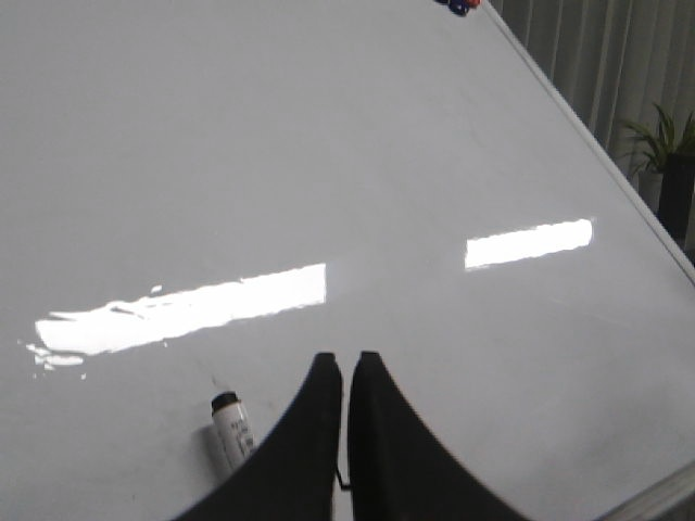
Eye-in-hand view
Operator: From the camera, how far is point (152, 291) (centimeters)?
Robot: 31.2 cm.
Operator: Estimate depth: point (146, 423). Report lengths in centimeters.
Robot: 27.2 cm.
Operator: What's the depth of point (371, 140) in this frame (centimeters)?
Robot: 46.9 cm.
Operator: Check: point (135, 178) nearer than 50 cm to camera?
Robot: Yep.
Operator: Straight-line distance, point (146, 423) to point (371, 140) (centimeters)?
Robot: 29.4 cm.
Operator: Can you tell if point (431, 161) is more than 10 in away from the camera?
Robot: Yep.
